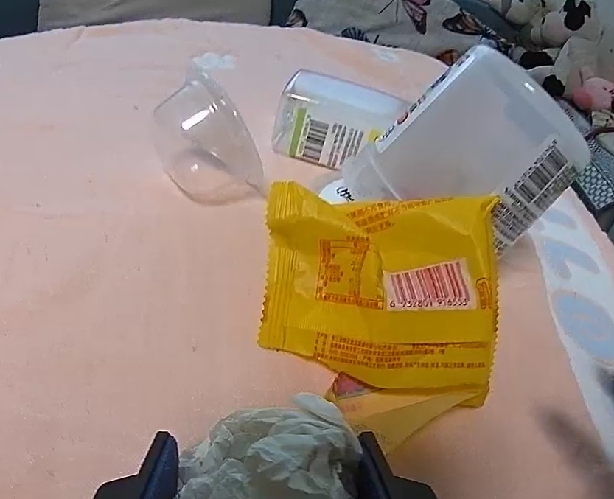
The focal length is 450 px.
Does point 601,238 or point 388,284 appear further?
point 601,238

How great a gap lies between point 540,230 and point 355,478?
0.257 meters

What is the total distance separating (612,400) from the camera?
0.633 ft

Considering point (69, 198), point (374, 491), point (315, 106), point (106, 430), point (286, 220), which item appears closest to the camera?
point (374, 491)

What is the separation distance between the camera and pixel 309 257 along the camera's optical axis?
0.165 m

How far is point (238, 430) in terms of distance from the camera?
0.339 ft

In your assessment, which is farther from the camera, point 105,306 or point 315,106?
point 315,106

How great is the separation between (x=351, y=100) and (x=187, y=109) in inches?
4.06

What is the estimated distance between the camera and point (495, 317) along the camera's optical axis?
151mm

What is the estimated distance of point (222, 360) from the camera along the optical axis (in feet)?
0.529

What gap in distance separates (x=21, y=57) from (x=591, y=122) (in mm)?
1166

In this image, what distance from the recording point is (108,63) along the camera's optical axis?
350 millimetres

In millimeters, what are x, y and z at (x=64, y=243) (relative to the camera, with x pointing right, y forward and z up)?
(-110, 188, 6)

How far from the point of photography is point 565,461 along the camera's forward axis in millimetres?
159

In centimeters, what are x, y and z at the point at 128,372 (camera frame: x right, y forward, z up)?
(-6.4, 14.9, -4.3)

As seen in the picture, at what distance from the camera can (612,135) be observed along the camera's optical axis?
0.893m

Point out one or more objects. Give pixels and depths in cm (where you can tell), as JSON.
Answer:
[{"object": "clear bottle", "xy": [335, 125]}, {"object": "small clear cup", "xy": [208, 141]}, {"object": "flat yellow snack wrapper", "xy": [381, 286], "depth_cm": 15.4}, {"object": "large clear plastic jar", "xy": [476, 152]}]

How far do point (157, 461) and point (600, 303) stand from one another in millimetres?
277
